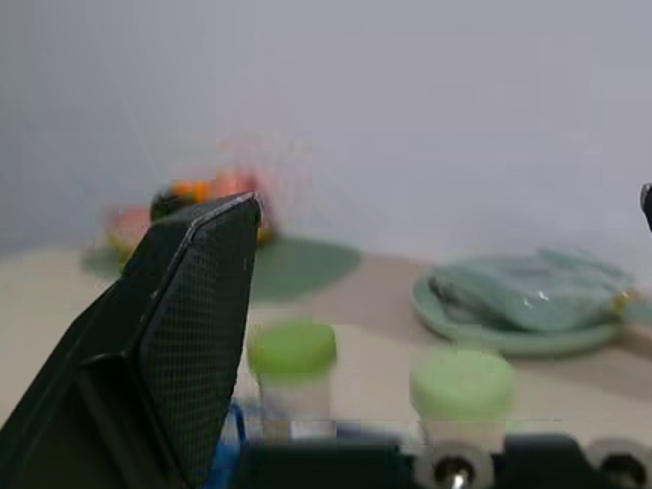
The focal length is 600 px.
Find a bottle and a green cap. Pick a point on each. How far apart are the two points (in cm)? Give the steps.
Bottle: at (293, 355), depth ≈ 21.9 cm
Green cap: at (464, 385), depth ≈ 19.3 cm
Gap in the image plane ≈ 6.0 cm
Depth gap = 21.9 - 19.3 = 2.6 cm
Distance = √(gap in the image plane² + depth gap²) = √(6.0² + 2.6²) = 6.5 cm
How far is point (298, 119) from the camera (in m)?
0.727
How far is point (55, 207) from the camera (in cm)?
96.2
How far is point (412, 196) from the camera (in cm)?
66.9
